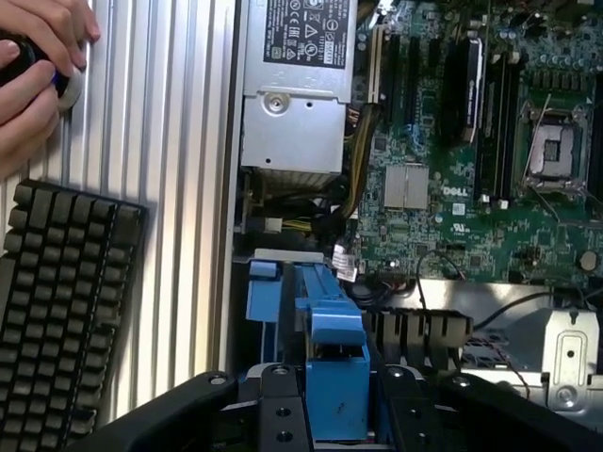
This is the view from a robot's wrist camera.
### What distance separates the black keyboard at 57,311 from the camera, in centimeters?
35.5 cm

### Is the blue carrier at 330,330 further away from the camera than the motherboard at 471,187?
no

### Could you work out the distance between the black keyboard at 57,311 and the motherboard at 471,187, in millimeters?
433 mm

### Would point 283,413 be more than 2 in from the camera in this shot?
yes

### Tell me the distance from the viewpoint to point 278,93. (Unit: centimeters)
22.8 cm

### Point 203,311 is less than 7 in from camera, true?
no

